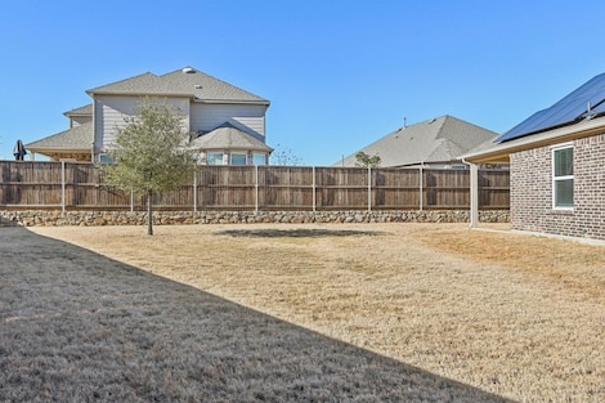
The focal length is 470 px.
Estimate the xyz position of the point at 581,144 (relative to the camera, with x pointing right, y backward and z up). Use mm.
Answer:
(6339, -11051, 1296)

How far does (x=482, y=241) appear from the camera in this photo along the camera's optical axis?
11.4 metres

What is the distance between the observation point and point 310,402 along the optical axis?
8.77 ft

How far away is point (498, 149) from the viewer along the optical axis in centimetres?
1364

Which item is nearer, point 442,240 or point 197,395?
point 197,395

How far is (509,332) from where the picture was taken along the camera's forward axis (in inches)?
164

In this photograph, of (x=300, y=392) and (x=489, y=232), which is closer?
(x=300, y=392)

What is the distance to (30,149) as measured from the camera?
20953mm

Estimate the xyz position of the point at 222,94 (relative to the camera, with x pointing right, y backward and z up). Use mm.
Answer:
(-4191, -23953, 5537)

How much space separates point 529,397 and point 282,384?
146cm

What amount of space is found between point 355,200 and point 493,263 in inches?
402

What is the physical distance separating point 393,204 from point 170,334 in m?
15.5

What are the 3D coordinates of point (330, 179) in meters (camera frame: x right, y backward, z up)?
(1.04, -18.02, 0.84)

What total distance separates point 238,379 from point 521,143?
11.9m

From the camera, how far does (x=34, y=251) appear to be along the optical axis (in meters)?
8.65

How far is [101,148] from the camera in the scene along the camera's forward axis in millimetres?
21436

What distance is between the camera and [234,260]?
8.10 m

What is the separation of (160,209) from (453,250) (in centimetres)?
1057

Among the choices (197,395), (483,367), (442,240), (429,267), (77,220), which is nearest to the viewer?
(197,395)

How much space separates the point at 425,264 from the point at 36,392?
637cm

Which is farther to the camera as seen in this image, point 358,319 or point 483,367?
point 358,319

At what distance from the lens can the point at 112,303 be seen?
15.9 feet

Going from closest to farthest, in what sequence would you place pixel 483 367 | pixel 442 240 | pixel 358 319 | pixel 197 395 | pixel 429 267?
pixel 197 395 < pixel 483 367 < pixel 358 319 < pixel 429 267 < pixel 442 240
